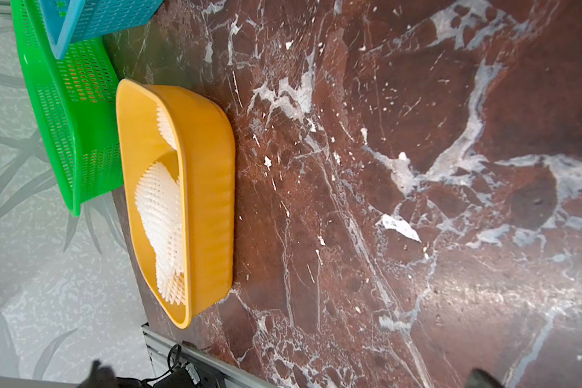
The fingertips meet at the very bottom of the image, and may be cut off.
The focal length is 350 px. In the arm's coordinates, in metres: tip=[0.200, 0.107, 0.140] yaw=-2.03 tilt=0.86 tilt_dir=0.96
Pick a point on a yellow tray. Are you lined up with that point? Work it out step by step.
Yellow tray: pixel (211, 195)
Spot straight below the gripper: (487, 229)
Gap right in the image: about -0.225 m
Gap up in the image: about -0.040 m (as if seen from straight overhead; perspective puts the point's pixel above the landing spot)
Image right, in the arm's axes = (cos(yaw), sin(yaw)) = (cos(-2.03), sin(-2.03)) = (-0.443, -0.896)
Image up, in the arm's axes = (-sin(yaw), cos(yaw)) = (0.896, -0.443)
Move = gap right * image right + gap up * image up = -0.225 * (-0.443, -0.896) + (-0.040) * (0.896, -0.443) = (0.064, 0.219) m
Target = tip + move = (0.200, 0.107) + (0.064, 0.219) = (0.264, 0.326) m
Distance to move = sqrt(0.064^2 + 0.219^2) = 0.228 m
Lined up (within 0.02 m)? 0.228 >= 0.02, so no
